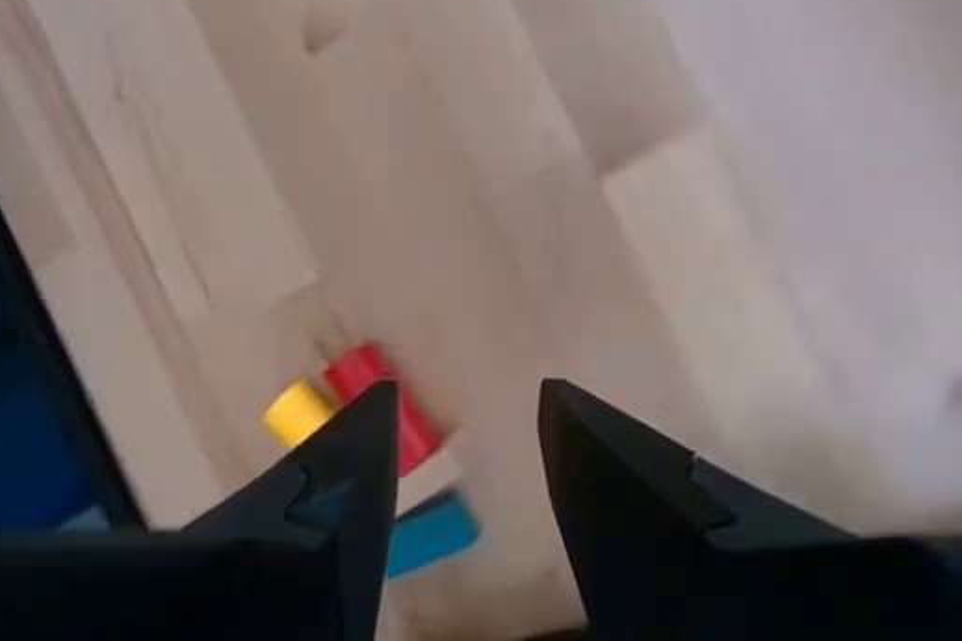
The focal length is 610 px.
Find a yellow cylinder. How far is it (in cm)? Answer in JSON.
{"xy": [299, 411], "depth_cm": 28.9}
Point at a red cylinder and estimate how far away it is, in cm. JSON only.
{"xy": [363, 368], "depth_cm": 28.0}
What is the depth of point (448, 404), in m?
0.290
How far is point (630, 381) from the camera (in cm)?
25.9
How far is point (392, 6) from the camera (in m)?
0.269
